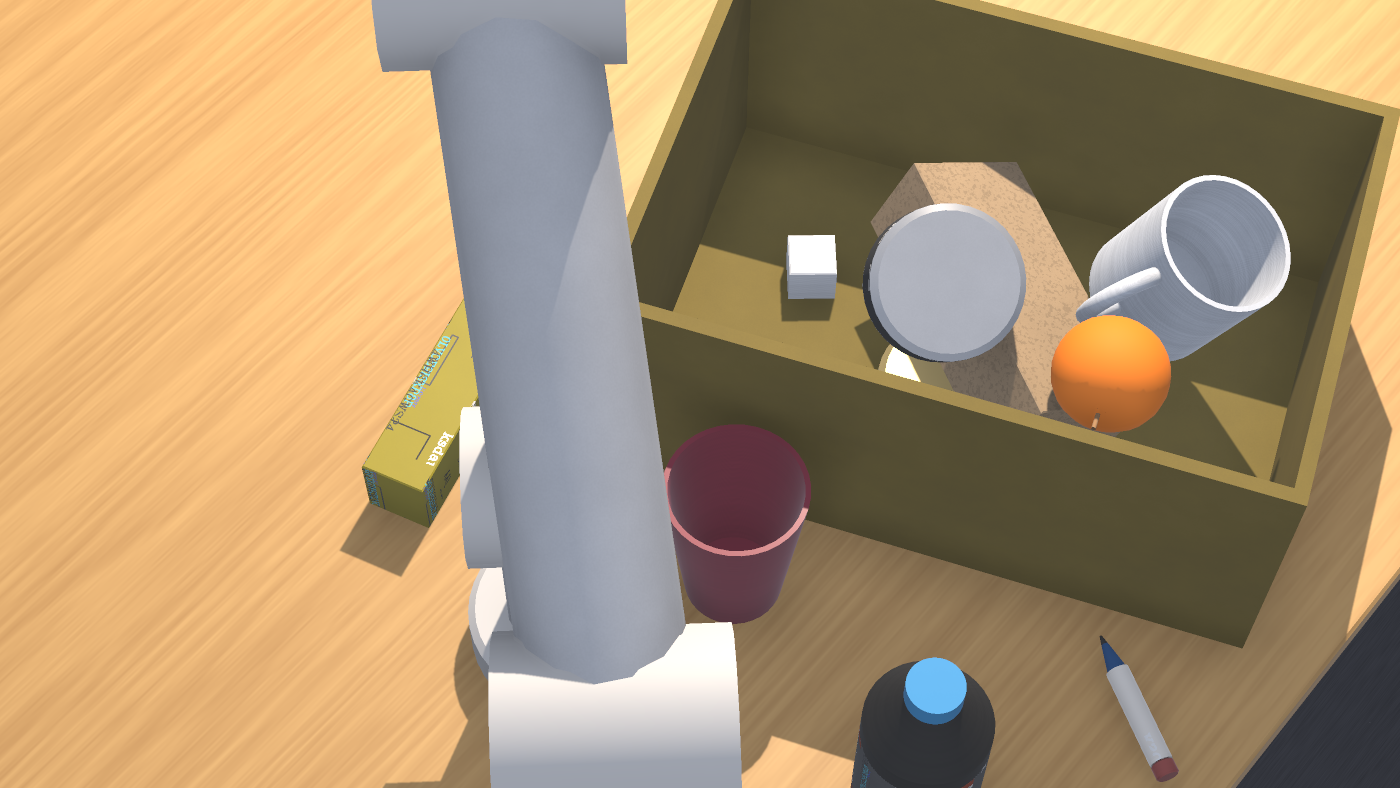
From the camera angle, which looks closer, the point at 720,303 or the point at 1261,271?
the point at 1261,271

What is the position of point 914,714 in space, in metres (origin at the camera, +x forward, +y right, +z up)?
(1.244, 0.105, -0.157)

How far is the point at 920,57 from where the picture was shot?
147.6 centimetres

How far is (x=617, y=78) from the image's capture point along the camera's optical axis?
63.48 inches

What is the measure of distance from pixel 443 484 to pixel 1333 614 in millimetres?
508

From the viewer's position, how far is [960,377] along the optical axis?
1419 mm

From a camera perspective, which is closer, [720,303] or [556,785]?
[556,785]

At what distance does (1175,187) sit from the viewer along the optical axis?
150.1cm

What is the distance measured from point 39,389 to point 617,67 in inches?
16.28

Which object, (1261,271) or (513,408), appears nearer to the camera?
(513,408)

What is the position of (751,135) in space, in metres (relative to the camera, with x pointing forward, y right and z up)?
(1.587, 0.032, 0.162)

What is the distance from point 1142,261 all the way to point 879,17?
8.48 inches

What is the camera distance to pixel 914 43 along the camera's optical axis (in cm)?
146.7

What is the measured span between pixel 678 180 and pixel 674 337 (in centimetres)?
13.0

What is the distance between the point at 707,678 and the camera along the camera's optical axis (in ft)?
2.913

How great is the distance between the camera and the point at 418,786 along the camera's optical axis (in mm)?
1369

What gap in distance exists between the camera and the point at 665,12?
1640 mm
